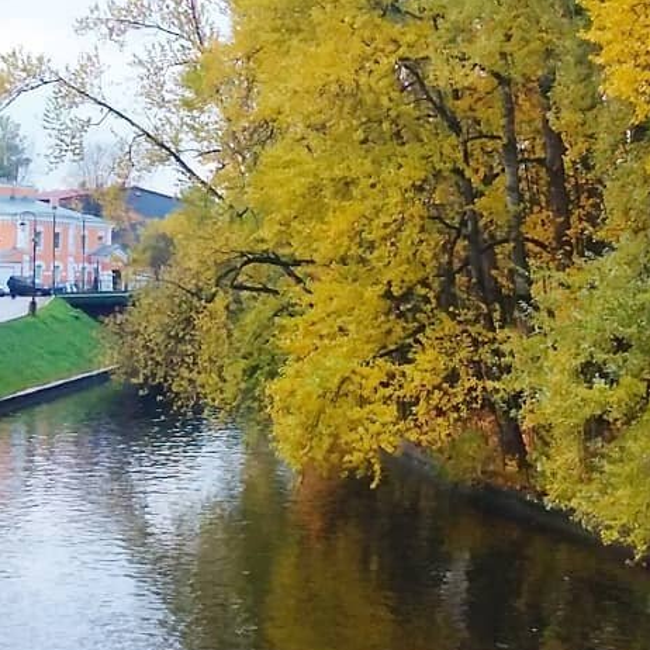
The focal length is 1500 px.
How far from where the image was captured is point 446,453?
88.5ft

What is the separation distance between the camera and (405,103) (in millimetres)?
23522

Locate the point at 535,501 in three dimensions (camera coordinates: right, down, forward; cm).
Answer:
(352, 295, 2514)

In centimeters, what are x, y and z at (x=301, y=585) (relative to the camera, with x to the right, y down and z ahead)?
(-32, 358, 2079)

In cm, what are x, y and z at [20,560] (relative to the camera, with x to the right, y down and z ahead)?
(-450, 347, 2240)

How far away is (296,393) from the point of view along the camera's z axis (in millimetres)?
23393

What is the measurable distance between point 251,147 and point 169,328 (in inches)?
211

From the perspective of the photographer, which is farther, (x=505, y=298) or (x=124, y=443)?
(x=124, y=443)

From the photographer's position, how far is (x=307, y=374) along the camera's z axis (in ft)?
76.5

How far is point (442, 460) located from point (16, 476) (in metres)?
9.48

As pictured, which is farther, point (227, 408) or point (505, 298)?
point (227, 408)

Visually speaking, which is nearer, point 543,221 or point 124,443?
point 543,221

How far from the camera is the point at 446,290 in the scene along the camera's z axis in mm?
25308

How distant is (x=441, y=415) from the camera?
970 inches

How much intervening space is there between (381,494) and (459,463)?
287cm

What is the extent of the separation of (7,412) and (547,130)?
2679cm

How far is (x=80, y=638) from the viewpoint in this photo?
58.0ft

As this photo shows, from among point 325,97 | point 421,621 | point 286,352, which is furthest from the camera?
point 286,352

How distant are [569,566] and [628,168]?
610 centimetres

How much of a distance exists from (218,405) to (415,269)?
7300 millimetres

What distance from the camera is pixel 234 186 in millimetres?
27545

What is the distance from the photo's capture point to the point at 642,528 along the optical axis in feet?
61.2

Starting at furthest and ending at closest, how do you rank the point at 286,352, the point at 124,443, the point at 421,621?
1. the point at 124,443
2. the point at 286,352
3. the point at 421,621
